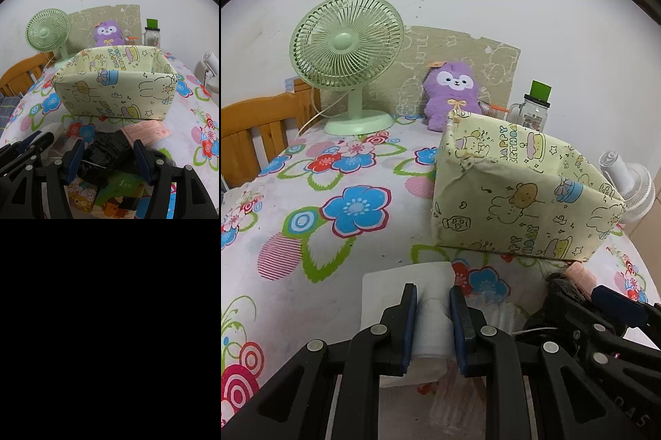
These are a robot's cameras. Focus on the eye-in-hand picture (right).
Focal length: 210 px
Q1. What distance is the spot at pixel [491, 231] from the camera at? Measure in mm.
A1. Looks like 179 mm.

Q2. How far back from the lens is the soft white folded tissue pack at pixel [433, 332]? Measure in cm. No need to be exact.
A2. Estimated at 9 cm.

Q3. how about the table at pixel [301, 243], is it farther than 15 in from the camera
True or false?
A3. false

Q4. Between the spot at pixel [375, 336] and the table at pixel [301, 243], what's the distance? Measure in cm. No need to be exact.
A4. approx 16 cm

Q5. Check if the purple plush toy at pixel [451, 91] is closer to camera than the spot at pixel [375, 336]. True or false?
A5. false

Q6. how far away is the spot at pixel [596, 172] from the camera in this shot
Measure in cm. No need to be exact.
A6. Close to 20 cm.

